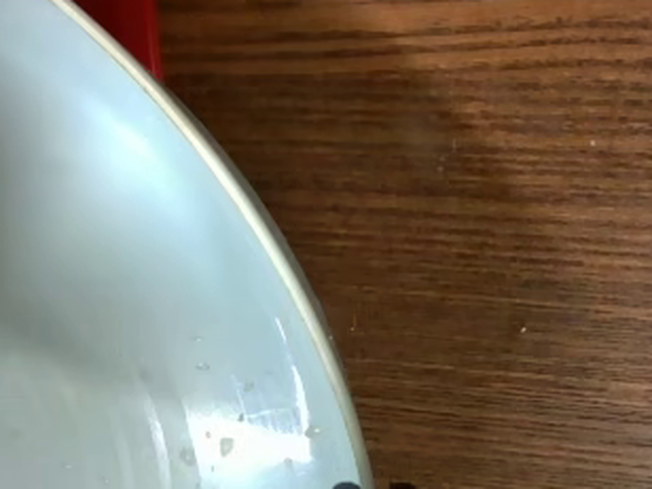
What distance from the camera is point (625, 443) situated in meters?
0.120

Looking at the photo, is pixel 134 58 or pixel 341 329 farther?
pixel 341 329

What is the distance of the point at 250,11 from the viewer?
11.2 cm

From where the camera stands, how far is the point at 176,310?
0.110m

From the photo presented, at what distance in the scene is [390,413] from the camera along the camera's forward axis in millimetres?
127

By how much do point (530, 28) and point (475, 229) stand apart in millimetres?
33

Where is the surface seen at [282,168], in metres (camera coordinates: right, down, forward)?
(-0.007, -0.013, 0.118)

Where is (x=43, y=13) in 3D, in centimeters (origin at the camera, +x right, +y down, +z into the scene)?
(-4.0, -3.3, 10.1)

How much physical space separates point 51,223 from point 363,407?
0.206 feet

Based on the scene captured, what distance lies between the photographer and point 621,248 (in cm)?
11.1

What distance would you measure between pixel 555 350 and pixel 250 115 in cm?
6.6

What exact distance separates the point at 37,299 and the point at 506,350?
0.264 feet

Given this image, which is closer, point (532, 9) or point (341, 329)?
point (532, 9)

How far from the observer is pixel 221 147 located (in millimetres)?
118

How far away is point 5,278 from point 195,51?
0.049 m

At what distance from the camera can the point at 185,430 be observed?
0.115 metres

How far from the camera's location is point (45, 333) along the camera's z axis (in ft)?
0.388

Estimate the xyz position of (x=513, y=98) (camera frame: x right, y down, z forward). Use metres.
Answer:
(0.030, -0.023, 0.109)

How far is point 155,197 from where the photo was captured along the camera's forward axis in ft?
0.347
